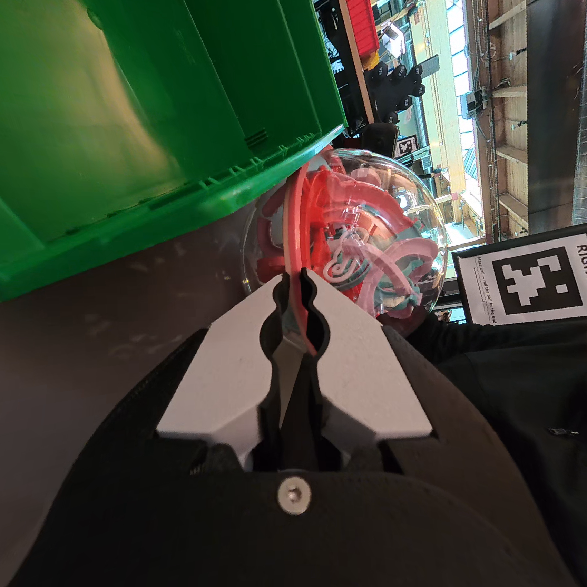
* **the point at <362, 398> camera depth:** 7.0 cm
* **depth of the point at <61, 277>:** 6.5 cm
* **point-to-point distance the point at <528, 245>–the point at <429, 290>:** 75.8 cm
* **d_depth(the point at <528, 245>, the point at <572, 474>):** 47.5 cm
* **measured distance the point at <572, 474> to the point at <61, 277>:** 39.8 cm
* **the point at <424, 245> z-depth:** 17.4 cm
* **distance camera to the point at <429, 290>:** 18.5 cm
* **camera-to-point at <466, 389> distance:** 36.5 cm
